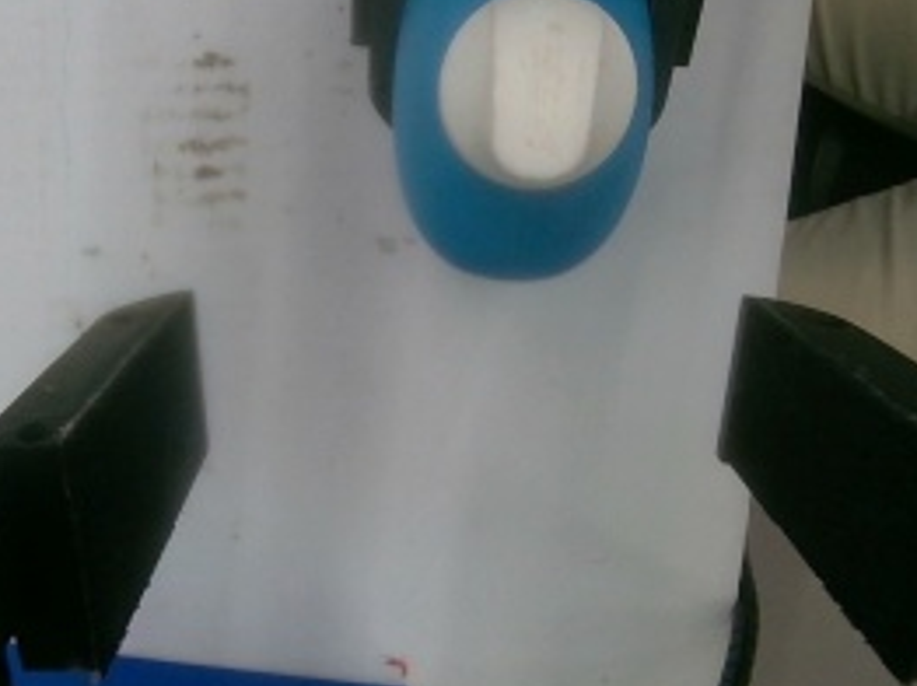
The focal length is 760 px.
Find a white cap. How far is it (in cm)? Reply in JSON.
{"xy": [540, 61], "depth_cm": 12.0}
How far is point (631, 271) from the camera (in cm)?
31.3
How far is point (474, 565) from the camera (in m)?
0.331
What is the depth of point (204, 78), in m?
0.311
